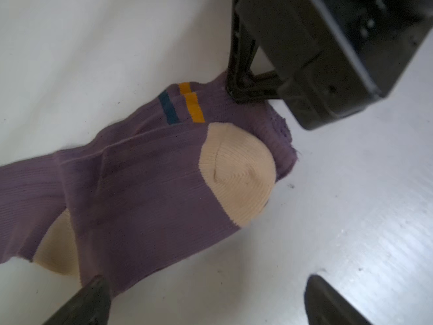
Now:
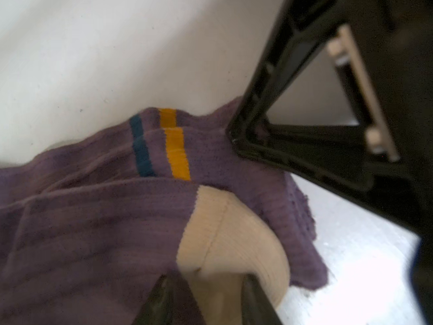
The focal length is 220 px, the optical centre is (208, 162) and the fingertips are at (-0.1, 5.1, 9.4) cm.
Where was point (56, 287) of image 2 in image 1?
[127, 201]
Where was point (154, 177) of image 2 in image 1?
[180, 123]
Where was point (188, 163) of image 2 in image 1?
[202, 112]
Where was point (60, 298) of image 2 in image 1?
[129, 210]
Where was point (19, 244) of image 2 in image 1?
[103, 174]
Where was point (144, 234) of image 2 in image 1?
[177, 159]
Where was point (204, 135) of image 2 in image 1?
[211, 93]
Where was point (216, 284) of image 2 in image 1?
[227, 182]
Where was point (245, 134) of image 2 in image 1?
[236, 84]
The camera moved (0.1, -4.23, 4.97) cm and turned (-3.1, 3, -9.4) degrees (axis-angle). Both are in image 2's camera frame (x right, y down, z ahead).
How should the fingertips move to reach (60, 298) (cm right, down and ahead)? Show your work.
Same point in image 1: (129, 210)
Lens distortion: small
Without the rotation = (129, 210) rotated by (3.1, -3, 9.4) degrees = (111, 184)
Shift in y = 184 − 298 = -114 px
Pixels from centre = 184 − 162 = 22 px
Depth = (focal length × move down − pixels from centre × move ahead) / shift = (220 × (-4.23) − 22 × 4.97) / (-114) = (-930.6 − 109.34) / (-114) = -1039.94 / (-114) = 9.1 cm
Right of the camera ≈ -6.1 cm
Down from the camera ≈ 5.3 cm
From the fingertips = (right, down, depth) − fingertips = (-6.1, 5.3, 9.1) − (-0.1, 5.1, 9.4) = (-6.0, 0.2, -0.3) cm
Between the fingers? no
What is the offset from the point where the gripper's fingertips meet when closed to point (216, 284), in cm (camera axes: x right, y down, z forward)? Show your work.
Same point in image 1: (227, 182)
Lens distortion: small
Without the rotation = (227, 182) rotated by (3.1, -3, 9.4) degrees = (213, 172)
Shift in y = 172 − 284 = -112 px
Pixels from centre = 172 − 162 = 10 px
Depth = (focal length × move down − pixels from centre × move ahead) / shift = (220 × (-4.23) − 10 × 4.97) / (-112) = (-930.6 − 49.7) / (-112) = -980.3 / (-112) = 8.8 cm
Right of the camera ≈ 0.3 cm
Down from the camera ≈ 4.5 cm
From the fingertips = (right, down, depth) − fingertips = (0.3, 4.5, 8.8) − (-0.1, 5.1, 9.4) = (0.4, -0.6, -0.6) cm
Between the fingers? yes
